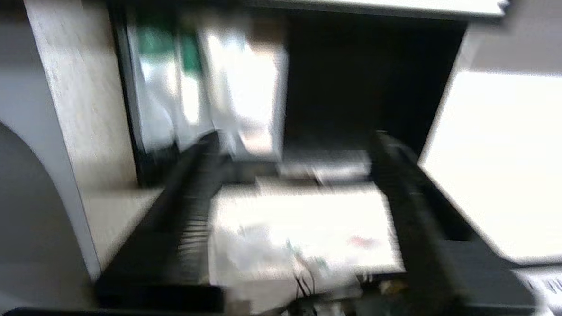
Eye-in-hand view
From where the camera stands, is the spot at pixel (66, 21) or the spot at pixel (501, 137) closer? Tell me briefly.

Pretty sure it's the spot at pixel (66, 21).

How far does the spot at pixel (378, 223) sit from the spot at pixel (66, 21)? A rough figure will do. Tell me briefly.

Just about 0.32 m.

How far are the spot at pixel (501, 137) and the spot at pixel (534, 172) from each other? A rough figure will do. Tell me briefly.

Just about 0.07 m.

